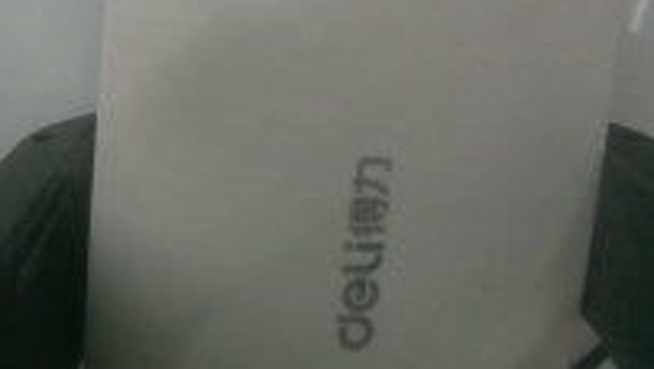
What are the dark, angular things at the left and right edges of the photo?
They look like the fingers or jaws of the gripper.

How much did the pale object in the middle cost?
The photo doesn't show a price, so I can't tell what it cost.

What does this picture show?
A dim, slightly blurry close-up shows a plain greyish-white, box-like object with "deli得力" printed sideways on it, between dark gripper parts at the left and right edges.

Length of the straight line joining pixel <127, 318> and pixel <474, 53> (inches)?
2.0

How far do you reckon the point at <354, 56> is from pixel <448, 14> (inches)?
0.5

